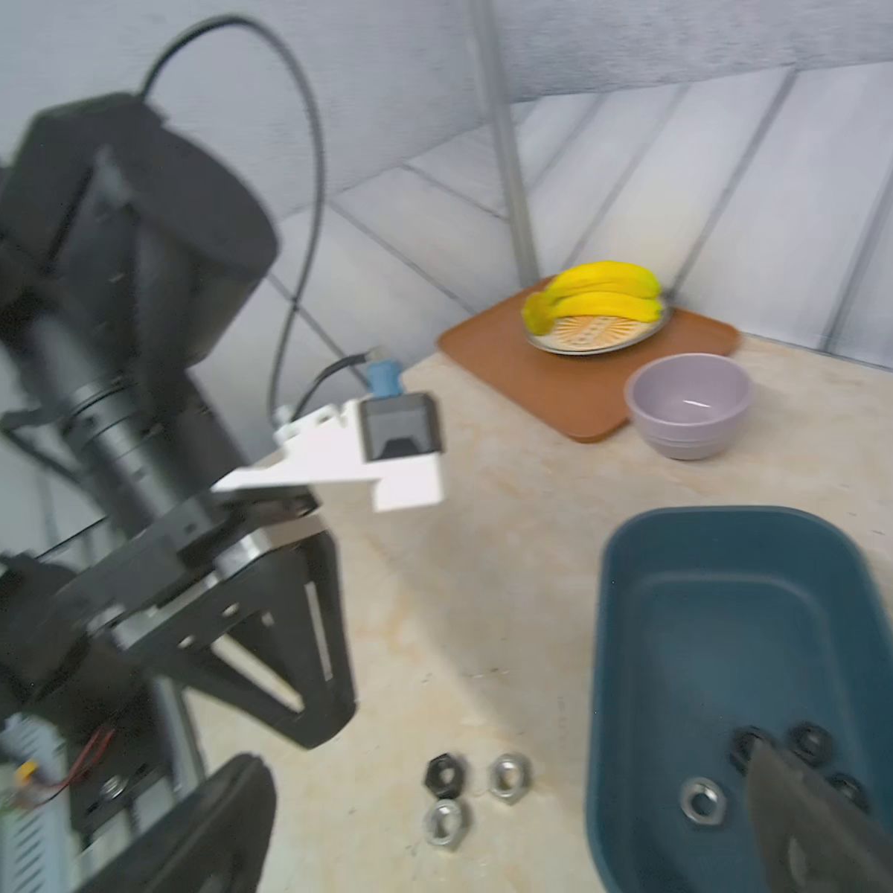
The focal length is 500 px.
Prompt: Distance the end effector must still advance to come level with the black nut at column 444, row 779?
Response: 15.0 cm

Prompt: From the wrist cam's point of view, where is the shiny silver nut at column 509, row 776 relative to the gripper's aim, horizontally and vertically?
Response: 0.4 cm left, then 21.9 cm down

Prompt: Looking down the gripper's axis, how far ahead of the tips is the shiny silver nut at column 509, row 776?
Response: 14.7 cm

Prompt: Looking at the wrist camera feed, what's the up/down separation between the black nut at column 444, row 779 and the gripper's pointing line?
Response: 22.7 cm down

Prompt: Looking down from my wrist, is the black nut at column 444, row 779 off to my left?
Response: yes

